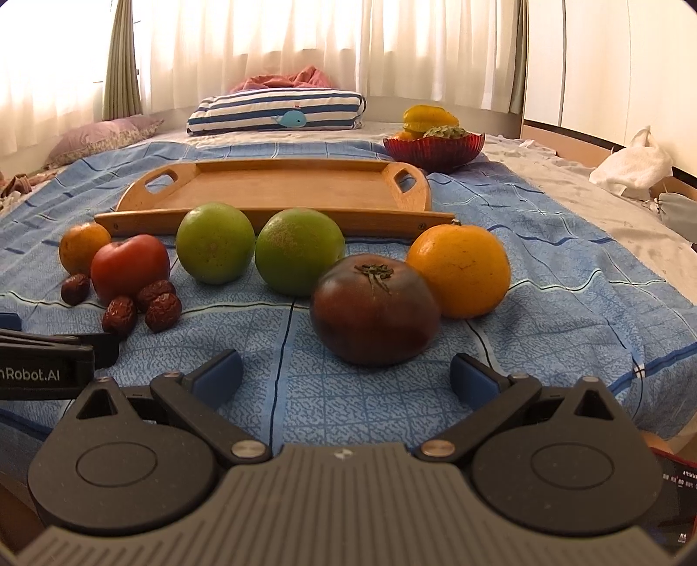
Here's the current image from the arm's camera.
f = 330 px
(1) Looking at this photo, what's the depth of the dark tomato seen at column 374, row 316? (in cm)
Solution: 14.1
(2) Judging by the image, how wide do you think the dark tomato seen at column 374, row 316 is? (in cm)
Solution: 5.6
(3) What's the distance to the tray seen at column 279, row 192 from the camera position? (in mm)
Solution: 390
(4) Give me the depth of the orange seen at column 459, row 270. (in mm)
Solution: 169
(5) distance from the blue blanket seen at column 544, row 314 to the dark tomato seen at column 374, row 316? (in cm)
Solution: 12.1
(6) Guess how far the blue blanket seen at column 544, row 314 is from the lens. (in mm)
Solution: 179
